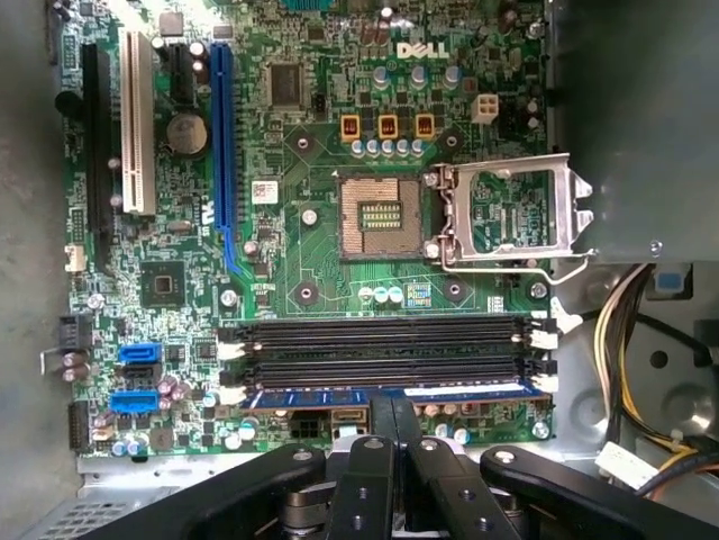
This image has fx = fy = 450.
> which is deeper the spot at 108,307 or the spot at 2,443
The spot at 108,307 is more distant.
> Roughly how far is the ram at 316,398 from the CPU socket at 380,217 in the actual scene? (Unit: metres) Roughly is fine.
It's about 0.09 meters.
> Estimate the distance that separates the spot at 171,286 and the spot at 670,500. (Unit: metres) Roughly is fine.
The distance is about 0.26 meters.
